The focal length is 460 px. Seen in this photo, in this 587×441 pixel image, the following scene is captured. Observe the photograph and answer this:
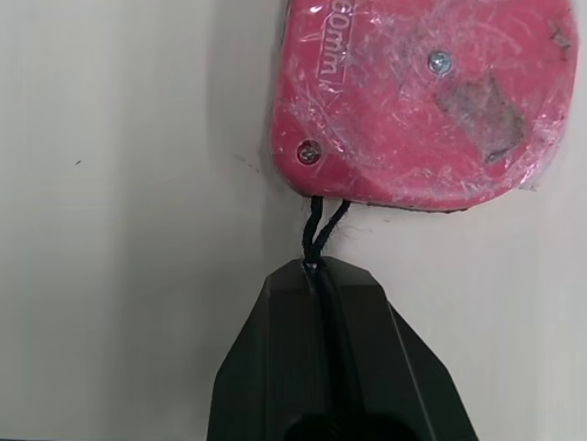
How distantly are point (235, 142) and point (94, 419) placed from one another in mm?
71

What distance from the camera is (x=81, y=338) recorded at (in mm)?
99

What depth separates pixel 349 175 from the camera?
0.279ft

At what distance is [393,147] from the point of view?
8.7 cm

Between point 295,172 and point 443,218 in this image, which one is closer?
point 295,172

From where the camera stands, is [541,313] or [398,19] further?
[541,313]

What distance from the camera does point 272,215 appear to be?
0.336 feet

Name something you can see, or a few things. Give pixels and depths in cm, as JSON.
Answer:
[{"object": "red tape measure", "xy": [422, 77], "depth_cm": 8.9}]

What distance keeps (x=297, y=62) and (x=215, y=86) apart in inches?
0.95

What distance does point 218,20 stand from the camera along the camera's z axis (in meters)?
0.099

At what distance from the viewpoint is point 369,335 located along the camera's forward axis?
0.068 m

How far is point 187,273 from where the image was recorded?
0.100 metres

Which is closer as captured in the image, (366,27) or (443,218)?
(366,27)

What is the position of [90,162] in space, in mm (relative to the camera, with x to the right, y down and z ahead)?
(-44, -13, 98)

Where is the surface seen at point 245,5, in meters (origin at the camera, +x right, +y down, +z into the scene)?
(-0.010, -0.046, 0.099)

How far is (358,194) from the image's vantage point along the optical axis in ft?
0.285

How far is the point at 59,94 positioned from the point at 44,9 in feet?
0.062

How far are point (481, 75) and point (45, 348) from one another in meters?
0.108
